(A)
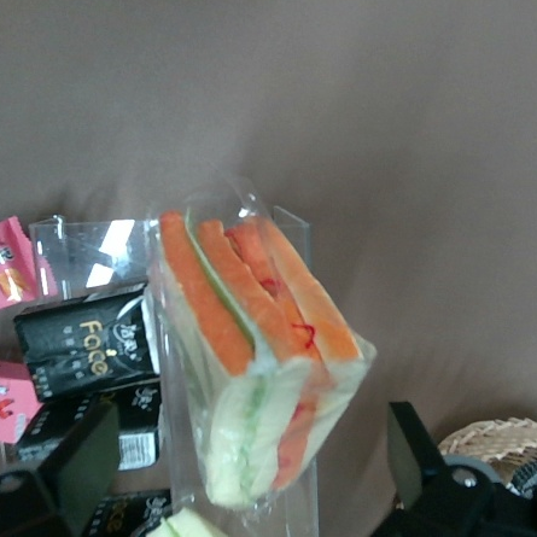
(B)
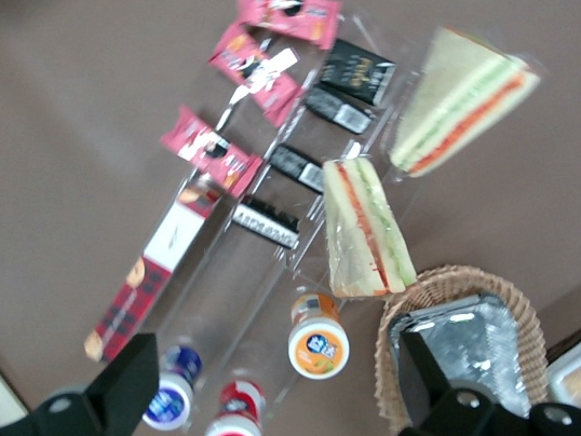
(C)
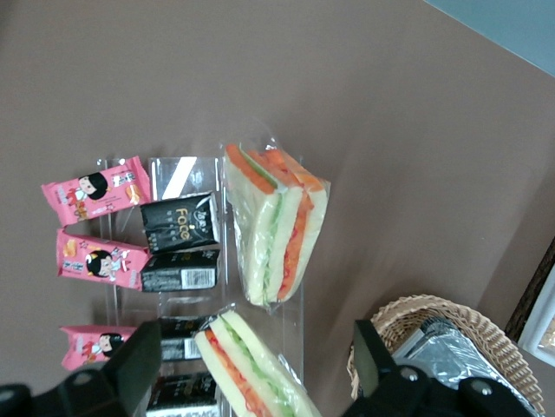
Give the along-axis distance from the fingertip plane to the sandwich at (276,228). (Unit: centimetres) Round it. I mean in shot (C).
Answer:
For the fingertips to be even with the sandwich at (276,228), the arm must advance 8 centimetres.
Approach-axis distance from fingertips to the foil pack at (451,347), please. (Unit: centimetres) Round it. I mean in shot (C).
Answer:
Along the gripper's pointing direction, the foil pack at (451,347) lies ahead of the fingertips by 25 centimetres.
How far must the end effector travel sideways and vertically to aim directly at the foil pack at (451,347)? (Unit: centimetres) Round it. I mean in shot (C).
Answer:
The gripper is lined up with the foil pack at (451,347) once it moves 23 centimetres right and 16 centimetres down.
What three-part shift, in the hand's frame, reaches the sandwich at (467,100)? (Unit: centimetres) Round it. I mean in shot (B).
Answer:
Using the gripper's own axes, the move from the fingertips to the sandwich at (467,100) is 14 centimetres right, 11 centimetres up and 21 centimetres forward.
